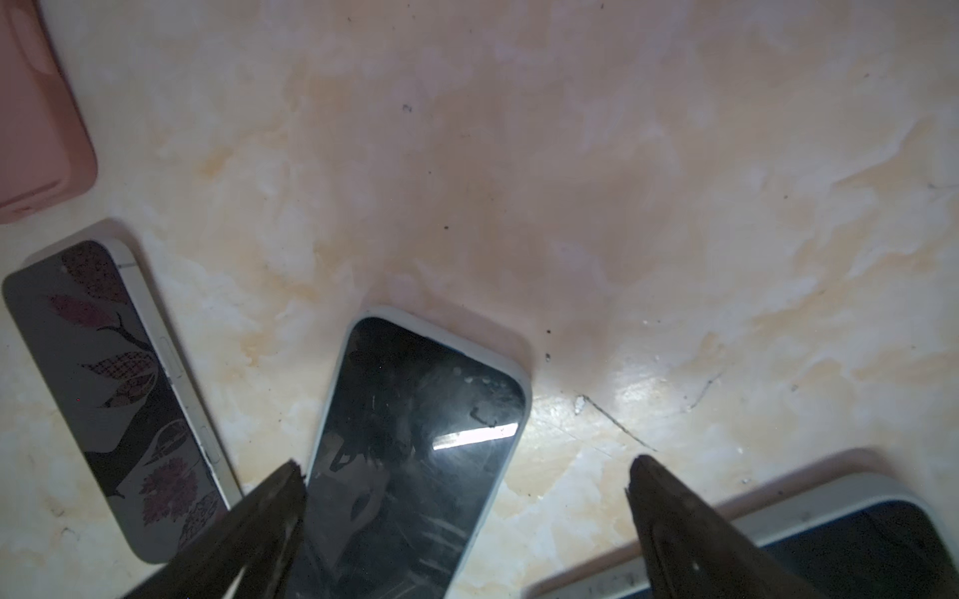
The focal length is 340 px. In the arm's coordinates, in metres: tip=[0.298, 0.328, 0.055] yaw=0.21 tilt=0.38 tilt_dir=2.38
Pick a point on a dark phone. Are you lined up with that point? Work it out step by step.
Dark phone: at (427, 413)
Going straight down, the gripper lands at: (480, 416)
Gap right in the image ≈ -0.021 m
Gap up in the image ≈ -0.001 m
Image right, in the arm's axes = (cos(yaw), sin(yaw)) = (cos(0.21), sin(0.21)) = (0.978, 0.208)
Image up, in the arm's axes = (-sin(yaw), cos(yaw)) = (-0.208, 0.978)
Move = gap right * image right + gap up * image up = -0.021 * (0.978, 0.208) + (-0.001) * (-0.208, 0.978) = (-0.020, -0.005) m
New position = tip + move = (0.298, 0.328) + (-0.020, -0.005) = (0.278, 0.323) m
Length of the move = sqrt((-0.020)^2 + (-0.005)^2) = 0.021 m
Lined up (within 0.02 m)? 0.021 >= 0.02, so no
